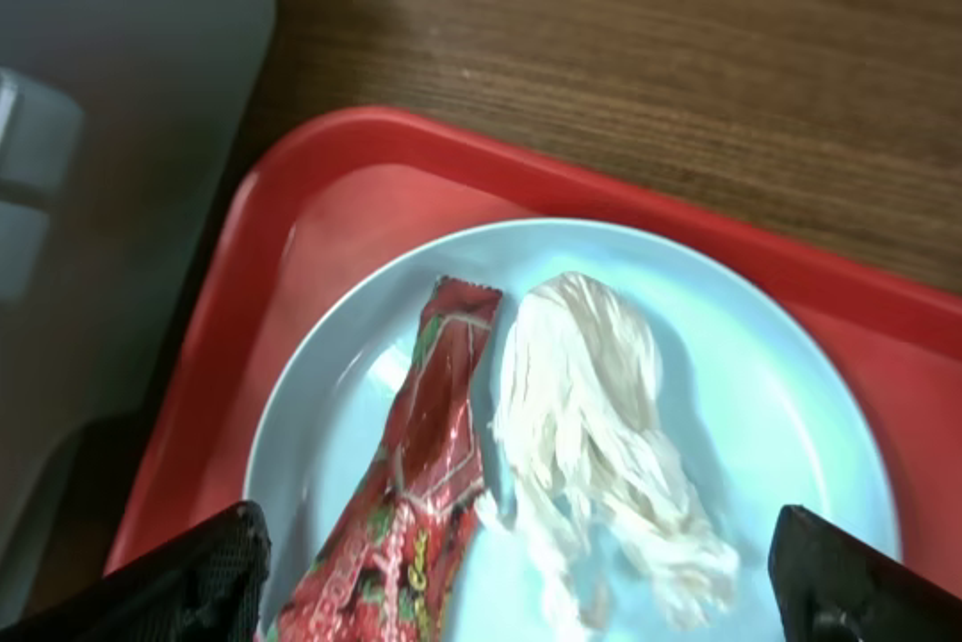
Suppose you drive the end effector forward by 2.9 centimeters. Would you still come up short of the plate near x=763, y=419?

Yes

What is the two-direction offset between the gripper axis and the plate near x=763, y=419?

6.9 centimeters to the right; 2.2 centimeters down

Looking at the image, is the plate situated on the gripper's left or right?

Right

